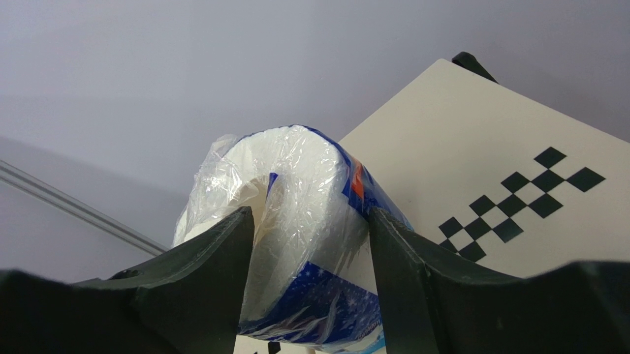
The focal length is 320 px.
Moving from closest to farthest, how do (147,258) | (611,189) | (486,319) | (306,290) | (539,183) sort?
(486,319) → (306,290) → (611,189) → (539,183) → (147,258)

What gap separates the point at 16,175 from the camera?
0.735 metres

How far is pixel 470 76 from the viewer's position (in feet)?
0.920

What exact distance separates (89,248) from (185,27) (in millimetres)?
721

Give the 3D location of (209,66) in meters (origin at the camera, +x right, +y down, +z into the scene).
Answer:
(-0.141, -0.151, 0.437)

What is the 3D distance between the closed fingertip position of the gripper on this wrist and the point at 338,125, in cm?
33.9

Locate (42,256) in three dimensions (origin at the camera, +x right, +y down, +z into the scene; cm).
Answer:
(-66.3, 19.9, 77.5)

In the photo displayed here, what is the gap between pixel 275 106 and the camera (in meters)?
0.468

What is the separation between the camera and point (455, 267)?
7.5 centimetres

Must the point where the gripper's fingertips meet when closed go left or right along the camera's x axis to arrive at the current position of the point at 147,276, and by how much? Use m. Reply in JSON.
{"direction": "left", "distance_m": 0.036}

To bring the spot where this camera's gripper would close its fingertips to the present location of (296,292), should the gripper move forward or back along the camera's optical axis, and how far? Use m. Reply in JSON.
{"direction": "back", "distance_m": 0.022}

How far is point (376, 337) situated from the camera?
0.183m

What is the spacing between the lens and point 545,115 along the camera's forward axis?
0.214 meters

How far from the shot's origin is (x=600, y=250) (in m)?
0.154

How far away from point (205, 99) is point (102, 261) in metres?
0.654

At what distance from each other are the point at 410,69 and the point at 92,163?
652 mm

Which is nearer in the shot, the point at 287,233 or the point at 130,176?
the point at 287,233

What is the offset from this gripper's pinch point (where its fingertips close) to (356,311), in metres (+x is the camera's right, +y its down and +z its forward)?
(0.023, 0.050, 0.006)

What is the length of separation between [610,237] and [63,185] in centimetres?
95.4

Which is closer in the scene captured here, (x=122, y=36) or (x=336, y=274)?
(x=336, y=274)

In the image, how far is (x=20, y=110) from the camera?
57.3cm

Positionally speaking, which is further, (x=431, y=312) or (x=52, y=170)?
(x=52, y=170)

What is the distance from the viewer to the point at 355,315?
0.514ft

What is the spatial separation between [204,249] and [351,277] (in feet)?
0.254

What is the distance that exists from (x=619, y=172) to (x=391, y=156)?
0.504 feet

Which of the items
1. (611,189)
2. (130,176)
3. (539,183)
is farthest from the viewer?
(130,176)

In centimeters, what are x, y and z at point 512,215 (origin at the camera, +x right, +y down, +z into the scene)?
(12.2, 2.4, 19.1)
